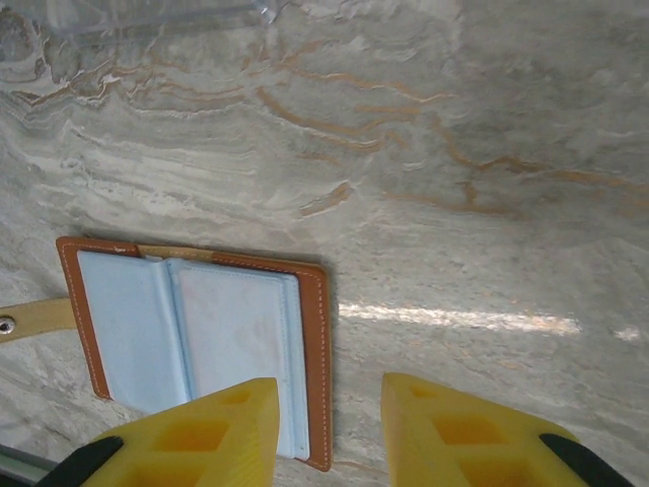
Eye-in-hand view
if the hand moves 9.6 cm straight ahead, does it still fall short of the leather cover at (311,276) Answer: No.
